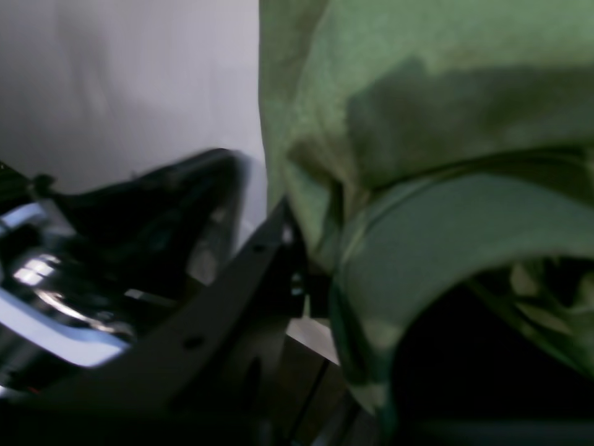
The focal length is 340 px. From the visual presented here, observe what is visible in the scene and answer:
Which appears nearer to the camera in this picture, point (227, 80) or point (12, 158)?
point (227, 80)

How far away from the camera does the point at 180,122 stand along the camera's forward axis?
249 millimetres

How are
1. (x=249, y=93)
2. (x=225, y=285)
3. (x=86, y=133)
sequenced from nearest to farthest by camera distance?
1. (x=225, y=285)
2. (x=249, y=93)
3. (x=86, y=133)

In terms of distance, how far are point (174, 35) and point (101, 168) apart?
0.528 feet

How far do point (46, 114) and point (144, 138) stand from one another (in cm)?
14.5

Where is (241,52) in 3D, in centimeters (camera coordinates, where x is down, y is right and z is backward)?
(-9.7, -3.1, -19.8)

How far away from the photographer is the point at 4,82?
1.219 feet

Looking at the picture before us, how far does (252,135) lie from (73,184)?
251 mm

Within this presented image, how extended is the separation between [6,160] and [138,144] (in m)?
0.271

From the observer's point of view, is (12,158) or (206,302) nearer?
(206,302)

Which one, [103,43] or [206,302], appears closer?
[206,302]

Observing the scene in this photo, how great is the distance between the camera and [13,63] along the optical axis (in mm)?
348

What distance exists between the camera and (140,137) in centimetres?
28.0

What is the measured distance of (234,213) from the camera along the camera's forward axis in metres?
0.249

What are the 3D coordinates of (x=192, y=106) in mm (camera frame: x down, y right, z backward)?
(-78, -68, -236)

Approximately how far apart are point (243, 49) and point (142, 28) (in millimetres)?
86

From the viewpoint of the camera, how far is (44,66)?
0.319 m

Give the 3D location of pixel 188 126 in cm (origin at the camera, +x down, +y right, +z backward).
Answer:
(-6.6, -7.4, -24.5)

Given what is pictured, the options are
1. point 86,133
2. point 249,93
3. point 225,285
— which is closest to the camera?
point 225,285

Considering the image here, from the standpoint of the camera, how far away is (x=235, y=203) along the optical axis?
0.805 feet

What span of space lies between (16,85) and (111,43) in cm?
17.4

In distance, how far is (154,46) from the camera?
0.236 m

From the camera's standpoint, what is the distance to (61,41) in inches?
11.48
